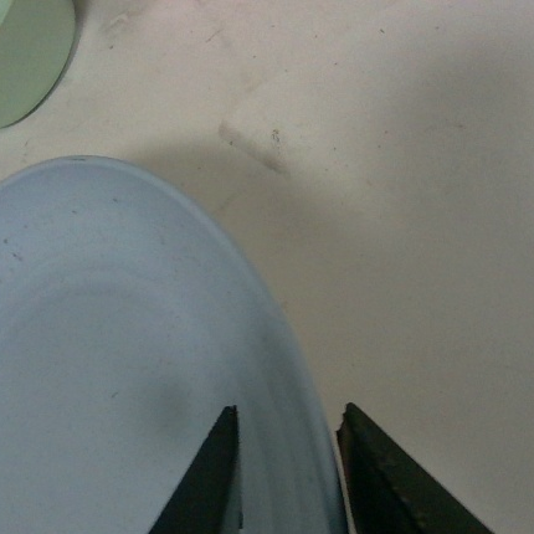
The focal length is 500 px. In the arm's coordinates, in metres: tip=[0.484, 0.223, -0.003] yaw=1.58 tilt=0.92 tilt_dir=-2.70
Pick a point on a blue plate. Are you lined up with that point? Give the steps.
Blue plate: pixel (80, 409)
Going straight down, the gripper lands at: (306, 421)
Offset right in the picture ≈ -0.075 m
Offset up in the picture ≈ 0.005 m
Picture right, in the arm's axes = (cos(yaw), sin(yaw)) = (cos(1.58), sin(1.58)) = (-0.009, 1.000)
Picture up, in the arm's axes = (-sin(yaw), cos(yaw)) = (-1.000, -0.009)
Move = offset right × picture right + offset up × picture up = -0.075 × (-0.009, 1.000) + 0.005 × (-1.000, -0.009) = (-0.004, -0.075) m
Goal = tip + move = (0.484, 0.223) + (-0.004, -0.075) = (0.480, 0.148) m
Length of the move = √((-0.004)² + (-0.075)²) = 0.075 m
Lined up (within 0.02 m)? 0.075 ≥ 0.02, so no
